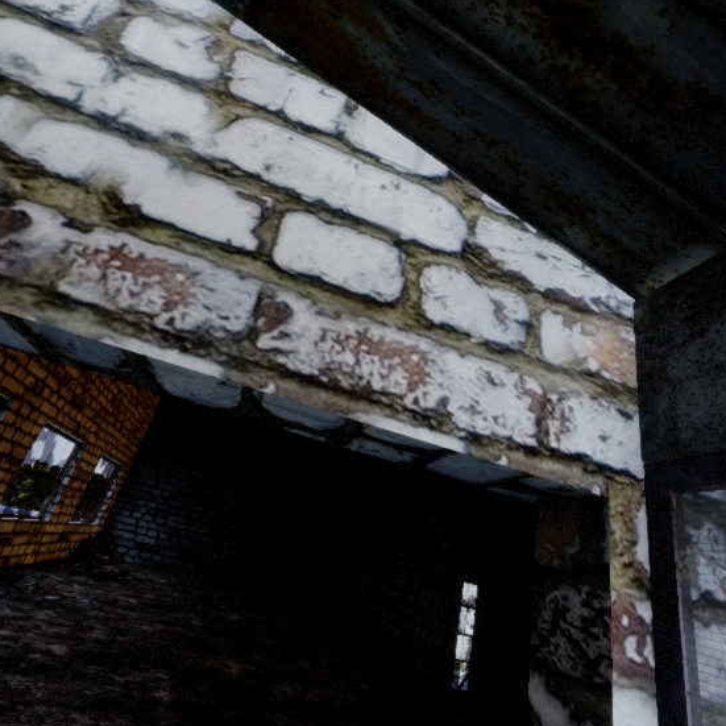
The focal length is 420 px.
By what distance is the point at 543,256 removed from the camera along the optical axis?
1.38 m

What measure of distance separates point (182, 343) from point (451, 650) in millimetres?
8941

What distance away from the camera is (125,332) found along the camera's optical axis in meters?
0.94

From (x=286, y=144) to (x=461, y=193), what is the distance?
1.88ft

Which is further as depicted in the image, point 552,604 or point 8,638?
point 8,638

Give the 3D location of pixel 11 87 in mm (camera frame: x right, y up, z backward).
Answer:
(-883, 693, -1081)

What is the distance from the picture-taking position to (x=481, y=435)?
1.08 meters

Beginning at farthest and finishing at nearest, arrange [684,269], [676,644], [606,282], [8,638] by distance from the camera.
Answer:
1. [8,638]
2. [606,282]
3. [684,269]
4. [676,644]

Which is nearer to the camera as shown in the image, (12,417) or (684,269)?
(684,269)

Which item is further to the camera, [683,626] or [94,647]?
[94,647]

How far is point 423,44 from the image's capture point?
1164 mm

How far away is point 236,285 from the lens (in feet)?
3.45

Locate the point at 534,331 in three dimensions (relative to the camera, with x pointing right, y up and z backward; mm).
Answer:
(517, 95, -1256)

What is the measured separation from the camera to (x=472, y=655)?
21.8 ft

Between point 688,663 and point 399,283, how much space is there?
112cm

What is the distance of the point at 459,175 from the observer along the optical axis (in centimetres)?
141

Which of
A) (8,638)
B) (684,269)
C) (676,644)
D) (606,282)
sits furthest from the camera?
(8,638)

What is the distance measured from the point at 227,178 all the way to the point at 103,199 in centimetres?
31

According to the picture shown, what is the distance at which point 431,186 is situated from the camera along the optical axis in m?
1.36

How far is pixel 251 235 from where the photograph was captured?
43.8 inches

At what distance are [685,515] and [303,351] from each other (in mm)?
1153

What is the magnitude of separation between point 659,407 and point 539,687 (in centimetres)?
84

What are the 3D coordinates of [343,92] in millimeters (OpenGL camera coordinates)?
(-63, 896, -1402)
